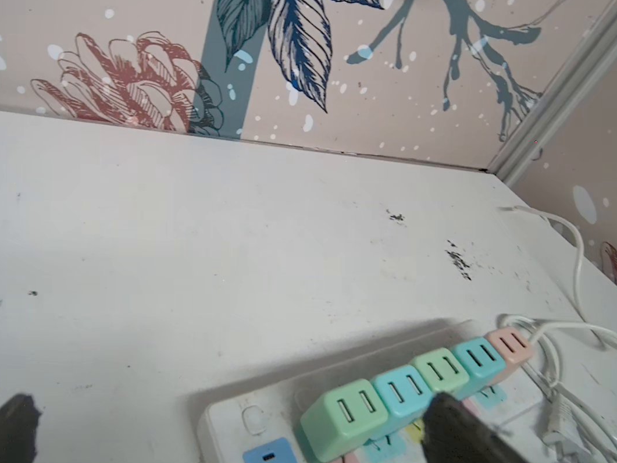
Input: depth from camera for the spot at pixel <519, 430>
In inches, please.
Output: About 16.3in from the camera.
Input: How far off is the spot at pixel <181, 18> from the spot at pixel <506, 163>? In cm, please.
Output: Around 70.3cm.
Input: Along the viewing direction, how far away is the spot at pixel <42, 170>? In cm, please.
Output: Roughly 37.1cm.
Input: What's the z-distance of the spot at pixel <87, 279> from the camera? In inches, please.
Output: Somewhere near 12.3in.
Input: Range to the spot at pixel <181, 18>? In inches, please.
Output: Roughly 18.5in from the viewpoint.
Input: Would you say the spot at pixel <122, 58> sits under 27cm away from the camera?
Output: no
